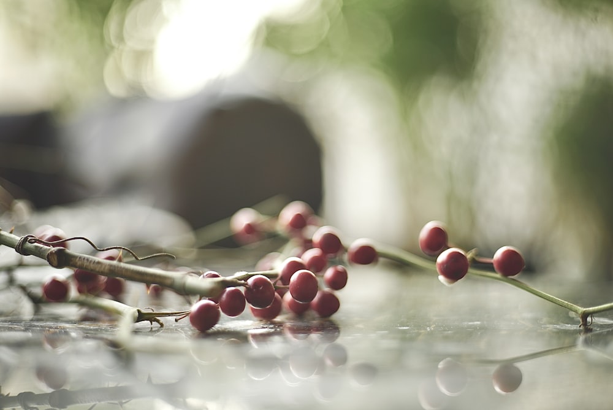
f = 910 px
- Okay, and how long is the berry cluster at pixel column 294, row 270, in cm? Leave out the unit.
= 4.7
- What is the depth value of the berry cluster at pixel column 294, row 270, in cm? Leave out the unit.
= 20.8
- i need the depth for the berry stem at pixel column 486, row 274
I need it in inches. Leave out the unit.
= 8.0
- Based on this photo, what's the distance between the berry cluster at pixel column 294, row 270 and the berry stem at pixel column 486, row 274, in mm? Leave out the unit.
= 43
